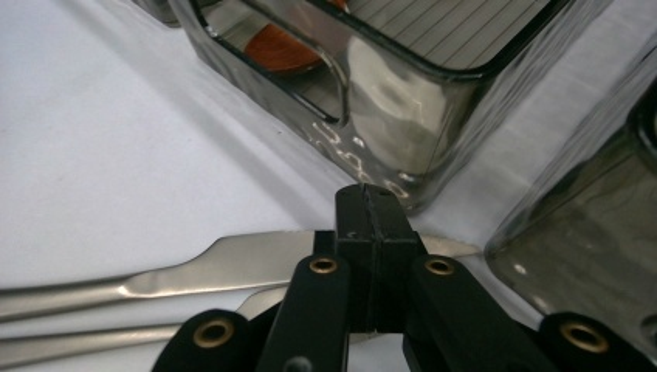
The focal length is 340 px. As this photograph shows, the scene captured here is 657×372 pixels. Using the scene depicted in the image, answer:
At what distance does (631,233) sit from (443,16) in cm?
15.7

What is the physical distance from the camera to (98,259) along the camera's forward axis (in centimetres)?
13.5

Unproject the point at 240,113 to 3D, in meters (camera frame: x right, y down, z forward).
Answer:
(-0.042, -0.035, 0.163)

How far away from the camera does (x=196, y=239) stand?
136mm

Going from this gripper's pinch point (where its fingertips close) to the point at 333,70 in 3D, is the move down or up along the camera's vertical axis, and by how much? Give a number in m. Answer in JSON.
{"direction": "up", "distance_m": 0.039}

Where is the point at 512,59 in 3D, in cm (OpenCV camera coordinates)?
(3.9, -2.7, 7.1)

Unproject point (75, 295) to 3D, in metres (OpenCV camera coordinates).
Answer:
(-0.096, 0.041, 0.127)

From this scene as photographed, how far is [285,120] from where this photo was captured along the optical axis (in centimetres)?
15.2

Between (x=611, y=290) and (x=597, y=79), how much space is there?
0.403ft

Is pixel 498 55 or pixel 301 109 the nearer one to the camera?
pixel 498 55

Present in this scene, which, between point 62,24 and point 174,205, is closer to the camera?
point 174,205

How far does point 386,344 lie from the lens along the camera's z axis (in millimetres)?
105

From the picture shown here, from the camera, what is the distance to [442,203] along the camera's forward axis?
135mm

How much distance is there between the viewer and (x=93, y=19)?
0.680 ft

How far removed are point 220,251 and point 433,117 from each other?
0.09m

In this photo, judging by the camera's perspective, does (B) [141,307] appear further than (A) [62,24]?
No

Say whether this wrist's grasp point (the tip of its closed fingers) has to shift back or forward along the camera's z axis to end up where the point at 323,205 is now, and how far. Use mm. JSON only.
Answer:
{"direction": "forward", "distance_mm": 26}

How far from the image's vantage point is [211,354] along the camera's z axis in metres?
0.05

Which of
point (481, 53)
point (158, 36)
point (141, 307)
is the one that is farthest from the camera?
point (158, 36)

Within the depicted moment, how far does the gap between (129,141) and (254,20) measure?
0.10 metres

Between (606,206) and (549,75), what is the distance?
0.403ft

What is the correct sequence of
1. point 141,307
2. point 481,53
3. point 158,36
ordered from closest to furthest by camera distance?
point 141,307 < point 481,53 < point 158,36

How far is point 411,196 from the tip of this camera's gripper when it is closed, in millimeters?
24

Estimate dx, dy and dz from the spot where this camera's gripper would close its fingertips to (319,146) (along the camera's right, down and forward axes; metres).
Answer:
(-0.012, -0.023, 0.031)

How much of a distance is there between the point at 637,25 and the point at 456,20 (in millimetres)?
90

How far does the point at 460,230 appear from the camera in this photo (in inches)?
5.10

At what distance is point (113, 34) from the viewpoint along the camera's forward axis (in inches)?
7.84
